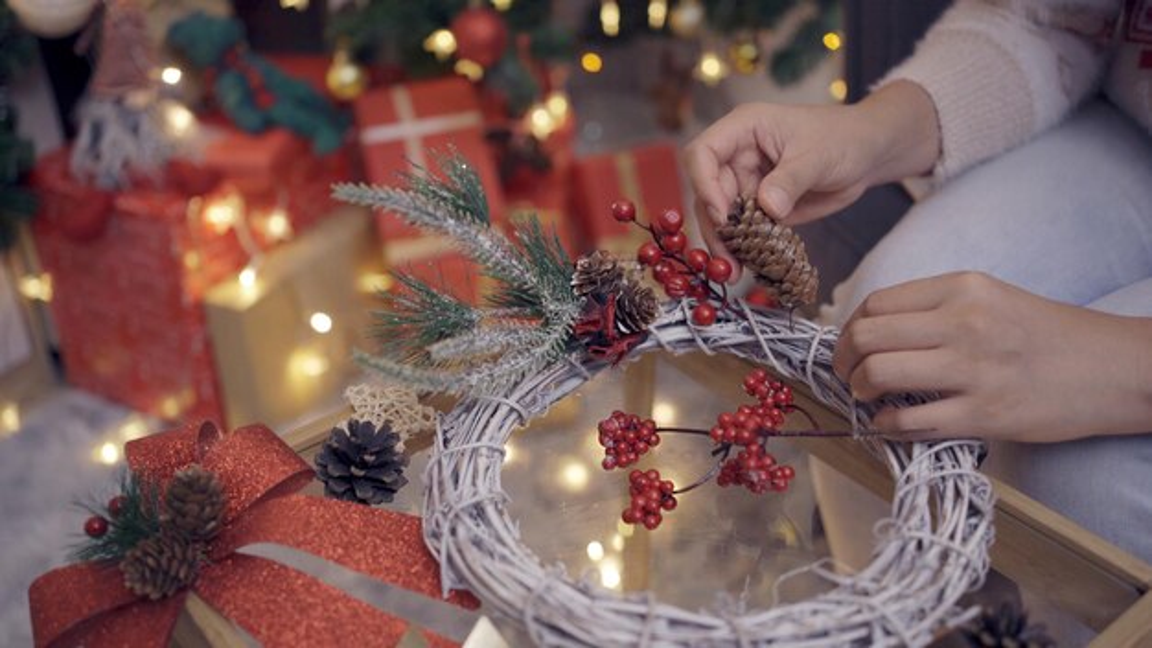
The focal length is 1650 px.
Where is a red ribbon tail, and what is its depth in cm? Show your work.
Pixel: (346, 532)
Edges: (245, 514), (479, 602)
Size in the image = √((479 - 245)² + (602 - 514)²) = 250 px
Physical size ≈ 12.2 cm
Distance = focal length · physical size / size in the image = 1650 · 12.2 / 250 = 80.5 cm
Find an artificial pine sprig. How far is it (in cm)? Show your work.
Pixel: (460, 326)
Edges: (418, 168), (508, 385)
Size in the image = √((508 - 418)² + (385 - 168)²) = 235 px
Physical size ≈ 12.1 cm
Distance = focal length · physical size / size in the image = 1650 · 12.1 / 235 = 85.0 cm
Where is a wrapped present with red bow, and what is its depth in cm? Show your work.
Pixel: (168, 260)
Edges: (65, 363), (297, 138)
Size in the image = √((297 - 65)² + (363 - 138)²) = 323 px
Physical size ≈ 27.7 cm
Distance = focal length · physical size / size in the image = 1650 · 27.7 / 323 = 141.5 cm
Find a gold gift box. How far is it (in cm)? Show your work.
Pixel: (295, 323)
Edges: (230, 426), (363, 210)
Size in the image = √((363 - 230)² + (426 - 210)²) = 254 px
Physical size ≈ 22.1 cm
Distance = focal length · physical size / size in the image = 1650 · 22.1 / 254 = 143.6 cm
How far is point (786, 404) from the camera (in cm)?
86.8
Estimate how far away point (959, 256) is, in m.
0.978
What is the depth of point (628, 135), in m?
1.954
